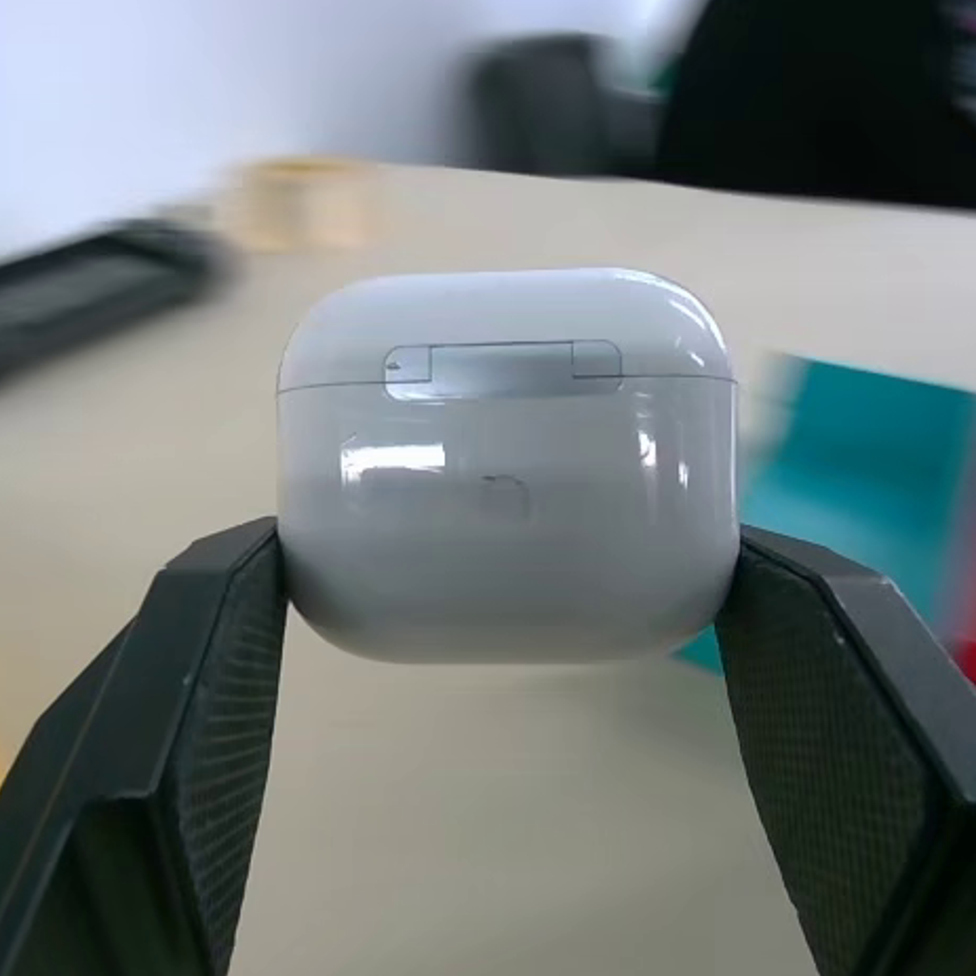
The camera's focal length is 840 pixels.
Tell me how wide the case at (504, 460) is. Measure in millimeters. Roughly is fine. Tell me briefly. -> Around 51 mm, I'd say.
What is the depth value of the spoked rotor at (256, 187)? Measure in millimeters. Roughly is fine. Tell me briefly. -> I don't see any spoked rotor in this image.
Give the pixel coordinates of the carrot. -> I can't answer that: there isn't a carrot in the photo.
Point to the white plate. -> I can't see the white plate here.
